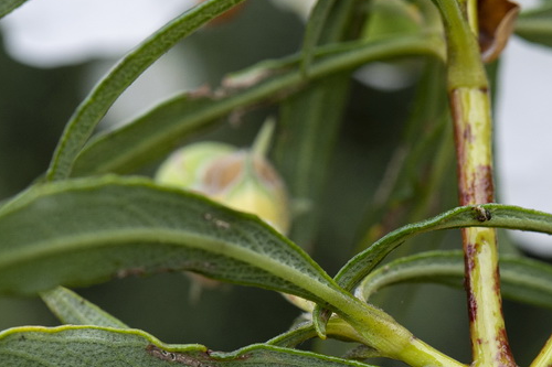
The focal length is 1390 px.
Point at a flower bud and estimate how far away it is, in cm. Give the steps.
Position in the image: (230, 180)
Opposite edges: (169, 157), (288, 203)
Size in the image = sqrt((288 - 169)^2 + (203 - 157)^2) = 128 px
Real size ≈ 1.6 cm
Depth = focal length * real size / size in the image = 1390 * 1.6 / 128 = 17.4 cm
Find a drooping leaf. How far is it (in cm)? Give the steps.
Position in the image: (234, 97)
Opposite edges: (72, 170), (436, 38)
Size in the image = sqrt((436 - 72)^2 + (170 - 38)^2) = 387 px
Real size ≈ 4.3 cm
Depth = focal length * real size / size in the image = 1390 * 4.3 / 387 = 15.4 cm
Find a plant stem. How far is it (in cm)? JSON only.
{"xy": [476, 195], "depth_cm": 12.2}
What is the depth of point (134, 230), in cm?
10.2
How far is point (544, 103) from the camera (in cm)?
20.8
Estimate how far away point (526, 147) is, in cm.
20.7
